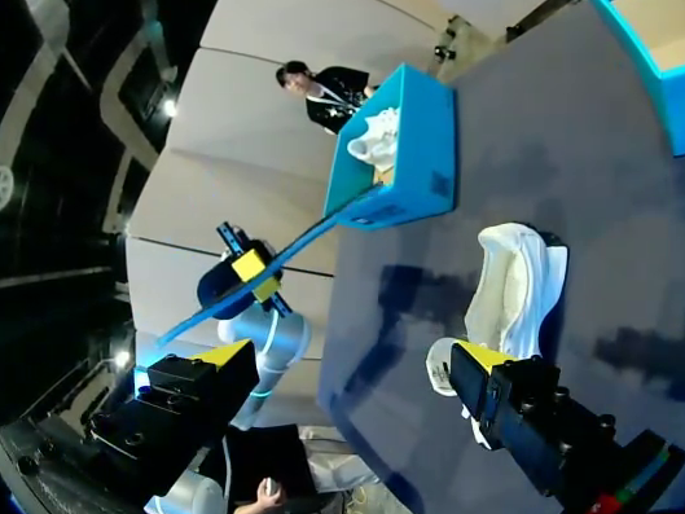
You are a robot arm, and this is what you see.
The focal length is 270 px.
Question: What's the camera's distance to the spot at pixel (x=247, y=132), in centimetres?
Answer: Its depth is about 173.4 centimetres.

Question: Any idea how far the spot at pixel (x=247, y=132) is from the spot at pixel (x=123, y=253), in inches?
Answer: They're about 185.8 inches apart.

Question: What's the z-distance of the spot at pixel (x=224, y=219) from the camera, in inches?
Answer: Depth: 63.4 inches.

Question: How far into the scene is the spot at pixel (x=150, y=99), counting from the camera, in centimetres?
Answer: 358.2 centimetres from the camera.

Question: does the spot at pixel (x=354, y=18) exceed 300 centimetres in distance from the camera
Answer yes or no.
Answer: No

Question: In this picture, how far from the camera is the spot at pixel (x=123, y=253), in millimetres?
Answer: Around 4316 millimetres.

